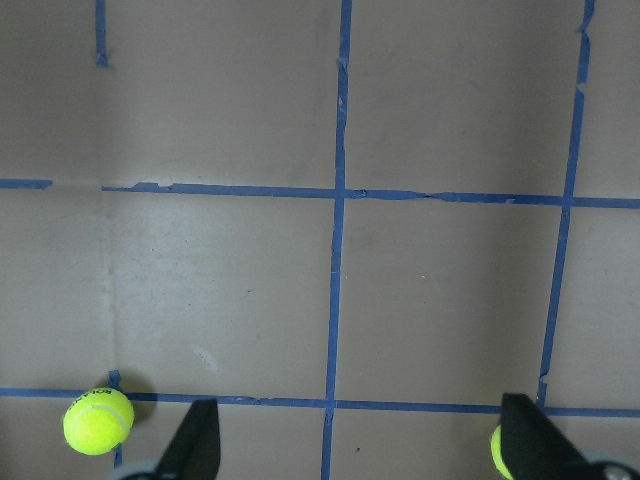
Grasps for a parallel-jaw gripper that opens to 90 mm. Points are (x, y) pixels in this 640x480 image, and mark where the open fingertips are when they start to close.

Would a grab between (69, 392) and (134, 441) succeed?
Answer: Yes

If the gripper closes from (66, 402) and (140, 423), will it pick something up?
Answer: Yes

